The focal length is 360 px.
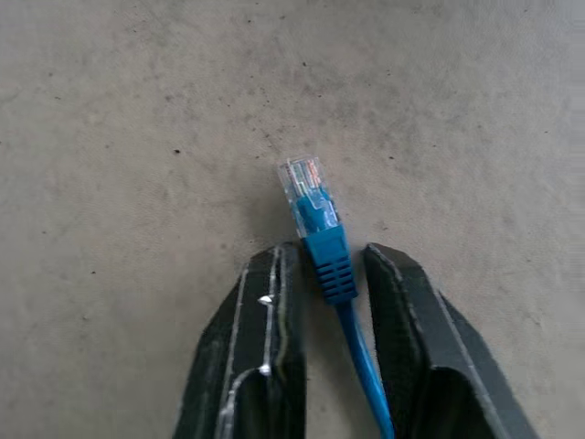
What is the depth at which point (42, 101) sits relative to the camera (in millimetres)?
119

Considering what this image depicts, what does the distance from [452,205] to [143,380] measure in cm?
10.3

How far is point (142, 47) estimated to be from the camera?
0.120m

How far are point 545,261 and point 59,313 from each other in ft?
0.467

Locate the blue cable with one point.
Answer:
[322,248]

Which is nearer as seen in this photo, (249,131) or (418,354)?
(418,354)

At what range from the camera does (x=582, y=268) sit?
0.104 metres

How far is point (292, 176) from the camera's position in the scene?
0.103 metres

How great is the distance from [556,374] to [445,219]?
0.171 feet

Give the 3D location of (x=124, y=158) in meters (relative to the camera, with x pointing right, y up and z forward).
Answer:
(-0.051, 0.019, 0.113)

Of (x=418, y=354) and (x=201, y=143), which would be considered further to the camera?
(x=201, y=143)

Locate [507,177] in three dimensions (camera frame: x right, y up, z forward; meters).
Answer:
(0.068, 0.013, 0.110)

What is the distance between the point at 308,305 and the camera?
0.104 metres

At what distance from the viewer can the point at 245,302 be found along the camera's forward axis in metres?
0.070

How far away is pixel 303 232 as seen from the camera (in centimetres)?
9.8

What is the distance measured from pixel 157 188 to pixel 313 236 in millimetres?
51

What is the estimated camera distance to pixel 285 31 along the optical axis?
0.120 m
